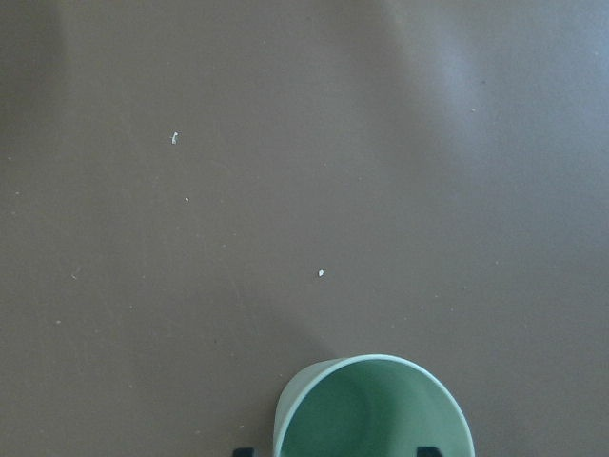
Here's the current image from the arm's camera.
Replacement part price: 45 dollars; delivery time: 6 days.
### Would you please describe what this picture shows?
A pale green, cup-like container sits at the bottom edge of the view on a plain, dark brownish-grey surface dotted with a few small light specks.

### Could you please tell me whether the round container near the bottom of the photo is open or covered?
It is open.

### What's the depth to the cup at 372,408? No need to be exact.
Approximately 9 inches.

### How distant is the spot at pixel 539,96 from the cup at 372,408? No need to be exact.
Approximately 9 inches.

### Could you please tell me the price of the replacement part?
45 dollars

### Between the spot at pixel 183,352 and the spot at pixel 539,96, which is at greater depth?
The spot at pixel 539,96.

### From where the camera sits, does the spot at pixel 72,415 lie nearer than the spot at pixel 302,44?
Yes.

